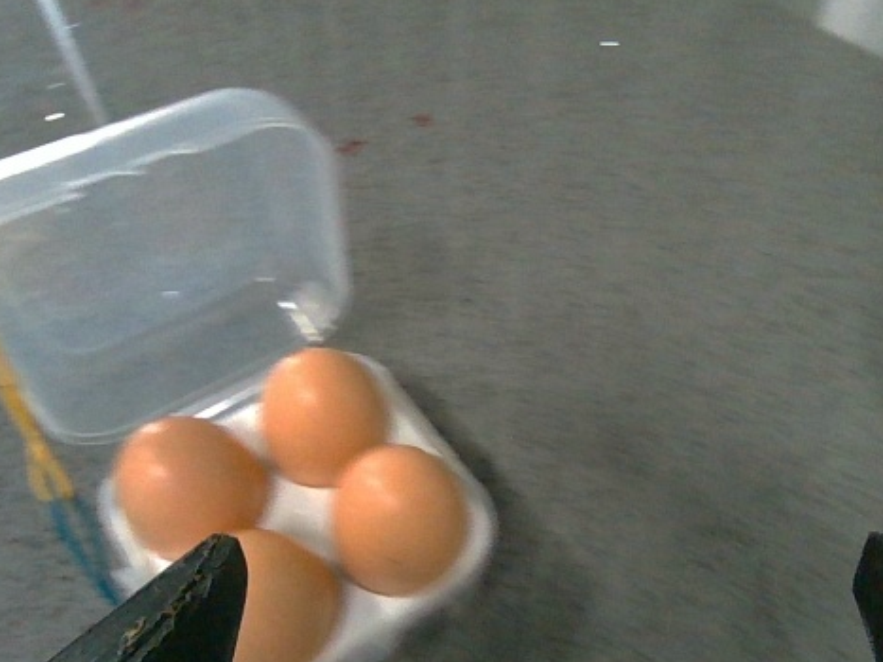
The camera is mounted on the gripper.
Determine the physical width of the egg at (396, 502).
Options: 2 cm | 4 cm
4 cm
